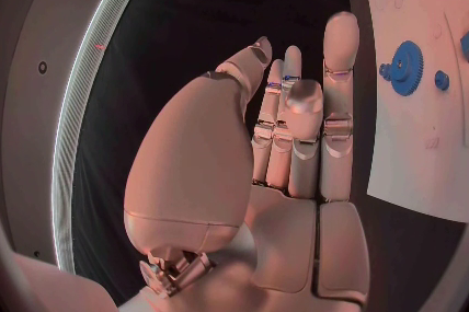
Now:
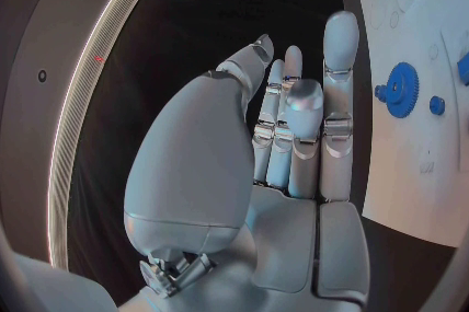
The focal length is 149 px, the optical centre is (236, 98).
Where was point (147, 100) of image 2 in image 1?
[149, 85]
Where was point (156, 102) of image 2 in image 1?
[157, 87]
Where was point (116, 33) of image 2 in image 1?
[116, 20]
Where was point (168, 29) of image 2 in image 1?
[168, 13]
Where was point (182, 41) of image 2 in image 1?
[183, 24]
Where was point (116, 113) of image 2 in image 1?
[118, 100]
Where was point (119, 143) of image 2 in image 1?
[122, 130]
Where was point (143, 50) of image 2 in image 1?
[143, 36]
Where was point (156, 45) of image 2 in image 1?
[156, 30]
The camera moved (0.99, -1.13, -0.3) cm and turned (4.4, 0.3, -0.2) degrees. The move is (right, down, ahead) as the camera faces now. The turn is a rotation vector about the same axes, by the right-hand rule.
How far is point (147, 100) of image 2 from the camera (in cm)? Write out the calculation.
Match in image 1: (149, 85)
Lens distortion: too large to triangulate
Estimated depth ≈ 78.3 cm
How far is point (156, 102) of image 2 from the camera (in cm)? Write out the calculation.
Match in image 1: (157, 87)
Lens distortion: too large to triangulate
Estimated depth ≈ 76.4 cm
